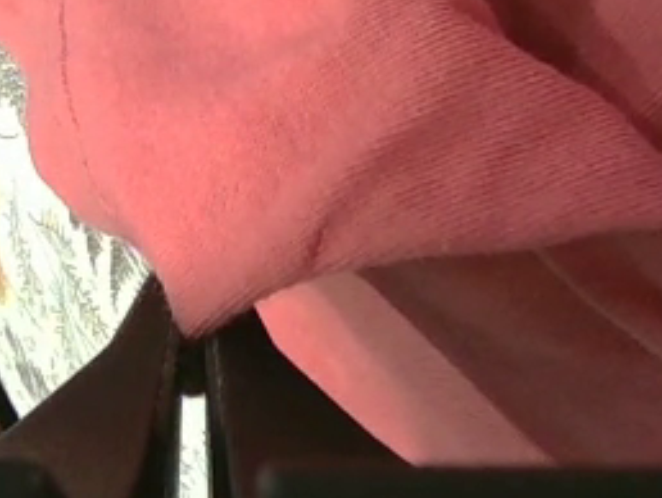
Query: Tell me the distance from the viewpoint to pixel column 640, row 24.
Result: 4.3 in
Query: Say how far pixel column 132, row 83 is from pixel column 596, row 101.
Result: 2.4 in
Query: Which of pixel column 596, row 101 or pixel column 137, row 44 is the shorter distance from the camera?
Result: Pixel column 596, row 101
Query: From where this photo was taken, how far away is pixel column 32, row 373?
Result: 14.6 in
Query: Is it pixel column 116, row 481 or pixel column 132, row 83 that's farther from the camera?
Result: Pixel column 132, row 83
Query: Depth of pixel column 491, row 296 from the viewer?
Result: 5.3 in
